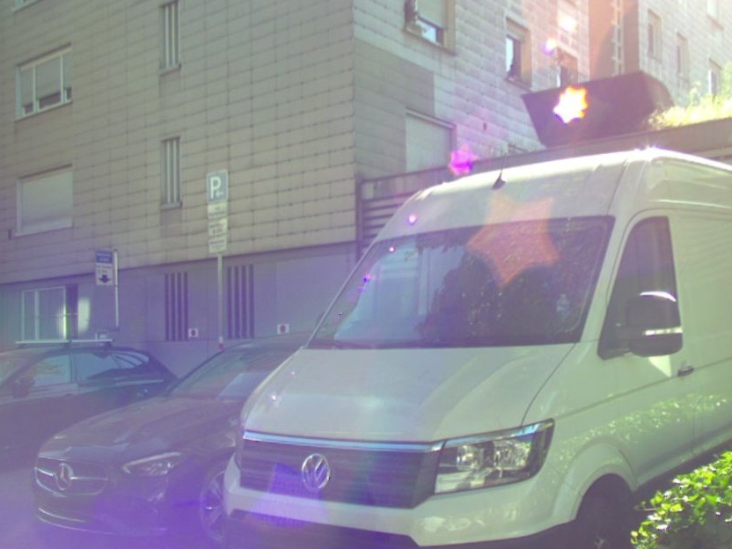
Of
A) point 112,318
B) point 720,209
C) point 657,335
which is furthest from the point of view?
point 112,318

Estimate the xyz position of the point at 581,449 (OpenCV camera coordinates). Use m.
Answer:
(0.96, 0.76, 3.96)

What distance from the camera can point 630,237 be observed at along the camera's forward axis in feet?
15.4

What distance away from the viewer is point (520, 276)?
18.4ft

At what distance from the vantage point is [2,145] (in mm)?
21921

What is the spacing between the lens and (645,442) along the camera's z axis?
4500 mm

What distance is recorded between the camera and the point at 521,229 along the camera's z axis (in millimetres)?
5242

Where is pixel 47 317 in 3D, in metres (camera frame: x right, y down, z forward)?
(-7.64, 1.00, 20.57)

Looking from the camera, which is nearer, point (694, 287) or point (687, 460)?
point (687, 460)

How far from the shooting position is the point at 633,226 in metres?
4.77

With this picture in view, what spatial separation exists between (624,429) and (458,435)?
100 centimetres

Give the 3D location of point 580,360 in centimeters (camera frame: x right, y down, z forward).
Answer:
(97, 39, 408)

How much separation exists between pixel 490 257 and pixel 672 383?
178 centimetres

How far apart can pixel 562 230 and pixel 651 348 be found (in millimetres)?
1013

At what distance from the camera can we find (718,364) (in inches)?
219

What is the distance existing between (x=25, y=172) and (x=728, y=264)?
18818 millimetres

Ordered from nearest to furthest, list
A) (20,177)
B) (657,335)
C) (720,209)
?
(657,335) < (720,209) < (20,177)

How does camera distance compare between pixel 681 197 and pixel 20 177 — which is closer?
pixel 681 197

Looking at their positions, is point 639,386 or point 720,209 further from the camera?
point 720,209

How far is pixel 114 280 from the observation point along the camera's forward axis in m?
18.0

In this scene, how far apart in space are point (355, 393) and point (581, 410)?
41.3 inches

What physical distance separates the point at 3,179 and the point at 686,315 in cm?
2064

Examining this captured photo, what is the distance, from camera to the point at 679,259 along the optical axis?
5.25 metres
